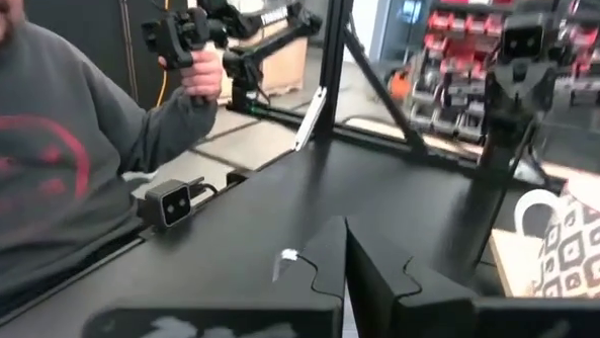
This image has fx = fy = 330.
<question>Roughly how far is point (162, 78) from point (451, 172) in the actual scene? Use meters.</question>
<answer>Best guess: 2.305 m.</answer>
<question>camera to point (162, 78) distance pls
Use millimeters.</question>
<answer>Around 2411 mm.</answer>
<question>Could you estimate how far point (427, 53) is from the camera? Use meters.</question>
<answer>Close to 2.178 m.</answer>
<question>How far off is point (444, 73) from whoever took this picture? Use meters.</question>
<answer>The depth is 2.119 m.</answer>
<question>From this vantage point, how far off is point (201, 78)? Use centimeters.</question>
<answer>That's 58.8 cm.</answer>
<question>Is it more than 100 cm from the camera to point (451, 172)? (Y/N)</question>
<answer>N</answer>
